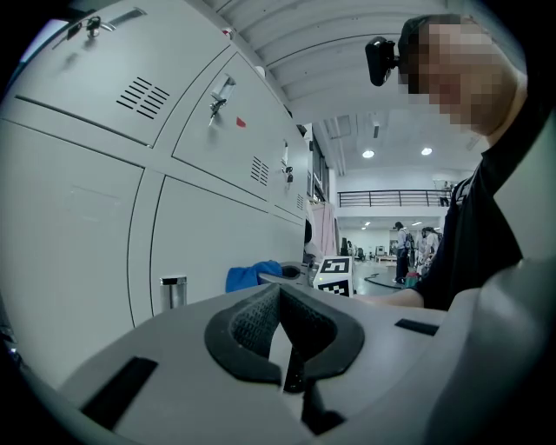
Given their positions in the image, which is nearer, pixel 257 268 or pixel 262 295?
pixel 262 295

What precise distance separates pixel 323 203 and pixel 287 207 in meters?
0.95

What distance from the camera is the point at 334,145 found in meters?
4.39

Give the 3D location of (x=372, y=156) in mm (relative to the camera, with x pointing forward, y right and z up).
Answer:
(4377, 3833, 2683)

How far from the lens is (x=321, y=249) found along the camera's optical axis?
121.4cm

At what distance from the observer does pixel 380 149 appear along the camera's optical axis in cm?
398.7

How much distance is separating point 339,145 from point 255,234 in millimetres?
5483

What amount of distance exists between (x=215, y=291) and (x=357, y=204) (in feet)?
19.59

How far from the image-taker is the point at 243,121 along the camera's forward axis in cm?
27.5

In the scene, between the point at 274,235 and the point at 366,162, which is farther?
the point at 366,162

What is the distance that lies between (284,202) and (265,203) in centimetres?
11.1

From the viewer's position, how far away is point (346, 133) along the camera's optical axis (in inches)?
153.07

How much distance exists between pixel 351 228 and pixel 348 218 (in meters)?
0.47

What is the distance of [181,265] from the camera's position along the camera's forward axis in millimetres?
170

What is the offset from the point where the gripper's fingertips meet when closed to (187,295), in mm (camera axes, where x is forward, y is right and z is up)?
(62, -157, -67)

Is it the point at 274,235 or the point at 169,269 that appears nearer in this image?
the point at 169,269

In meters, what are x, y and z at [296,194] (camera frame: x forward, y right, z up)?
(0.552, 0.078, 0.117)

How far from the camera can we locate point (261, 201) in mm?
346

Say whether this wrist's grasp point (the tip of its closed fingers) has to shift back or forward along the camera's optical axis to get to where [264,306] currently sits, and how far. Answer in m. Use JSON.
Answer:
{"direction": "back", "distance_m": 0.028}

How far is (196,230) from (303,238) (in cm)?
50.0

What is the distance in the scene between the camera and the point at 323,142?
4.06 meters

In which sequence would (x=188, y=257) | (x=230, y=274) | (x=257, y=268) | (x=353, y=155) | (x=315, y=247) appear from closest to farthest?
(x=188, y=257)
(x=230, y=274)
(x=257, y=268)
(x=315, y=247)
(x=353, y=155)

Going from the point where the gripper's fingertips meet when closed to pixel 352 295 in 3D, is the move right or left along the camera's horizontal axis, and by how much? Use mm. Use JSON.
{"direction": "right", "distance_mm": 119}

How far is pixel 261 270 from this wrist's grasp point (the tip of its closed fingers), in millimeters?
180

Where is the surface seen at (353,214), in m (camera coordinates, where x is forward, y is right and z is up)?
(5.066, 3.125, 0.302)

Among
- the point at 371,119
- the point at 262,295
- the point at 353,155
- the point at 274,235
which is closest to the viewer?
the point at 262,295

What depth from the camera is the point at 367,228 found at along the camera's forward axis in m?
5.05
